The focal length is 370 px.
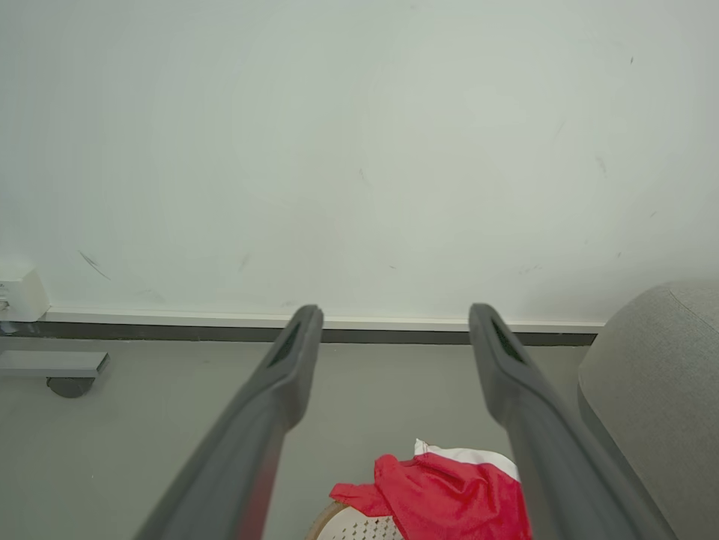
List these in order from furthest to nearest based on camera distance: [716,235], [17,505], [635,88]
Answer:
[716,235] → [635,88] → [17,505]

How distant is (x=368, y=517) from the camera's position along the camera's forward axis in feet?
1.33

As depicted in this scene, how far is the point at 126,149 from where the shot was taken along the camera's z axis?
1.947 feet

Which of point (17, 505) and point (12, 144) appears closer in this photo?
point (17, 505)

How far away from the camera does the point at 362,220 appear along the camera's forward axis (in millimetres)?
673

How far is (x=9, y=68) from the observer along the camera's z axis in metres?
0.53

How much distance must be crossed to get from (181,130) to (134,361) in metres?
0.45

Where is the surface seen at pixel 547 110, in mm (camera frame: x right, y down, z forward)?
(309, -262, 585)

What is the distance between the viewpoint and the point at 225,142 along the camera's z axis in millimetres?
595

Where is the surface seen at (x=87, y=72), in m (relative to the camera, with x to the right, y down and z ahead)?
(-0.382, -0.278, 0.538)

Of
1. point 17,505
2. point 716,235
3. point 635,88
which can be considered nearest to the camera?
point 17,505

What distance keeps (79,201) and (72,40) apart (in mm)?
241

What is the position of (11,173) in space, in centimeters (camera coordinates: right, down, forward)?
(-55.1, -15.3, 60.4)

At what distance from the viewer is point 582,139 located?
61.1cm

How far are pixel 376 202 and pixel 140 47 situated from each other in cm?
40.2

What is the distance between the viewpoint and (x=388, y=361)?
78.1cm

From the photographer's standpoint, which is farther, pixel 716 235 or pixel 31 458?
pixel 716 235

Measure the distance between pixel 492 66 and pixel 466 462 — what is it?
22.06 inches

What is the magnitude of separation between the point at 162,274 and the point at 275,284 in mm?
205

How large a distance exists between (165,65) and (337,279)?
432 millimetres

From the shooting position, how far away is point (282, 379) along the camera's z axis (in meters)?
0.08

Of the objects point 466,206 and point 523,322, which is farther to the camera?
point 523,322

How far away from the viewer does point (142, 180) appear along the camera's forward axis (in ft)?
2.03
